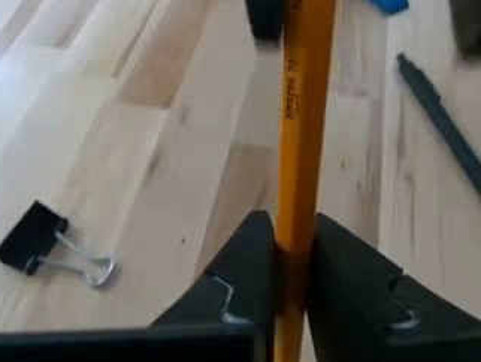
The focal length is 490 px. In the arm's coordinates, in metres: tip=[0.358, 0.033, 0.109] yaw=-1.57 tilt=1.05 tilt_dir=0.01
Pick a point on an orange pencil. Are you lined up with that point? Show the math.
Orange pencil: pixel (299, 105)
Where the gripper would land, going straight down: (302, 238)
Offset right in the image: about -0.002 m
Offset up in the image: about -0.001 m
Image right, in the arm's axes = (cos(yaw), sin(yaw)) = (cos(-1.57), sin(-1.57)) = (0.001, -1.000)
Image up, in the arm's axes = (-sin(yaw), cos(yaw)) = (1.000, 0.001)
Move = offset right * image right + offset up * image up = -0.002 * (0.001, -1.000) + (-0.001) * (1.000, 0.001) = (-0.001, 0.002) m
Target = tip + move = (0.358, 0.033) + (-0.001, 0.002) = (0.357, 0.035) m
Distance to move = sqrt((-0.001)^2 + 0.002^2) = 0.002 m
Lined up (within 0.02 m)? 0.002 < 0.02, so yes
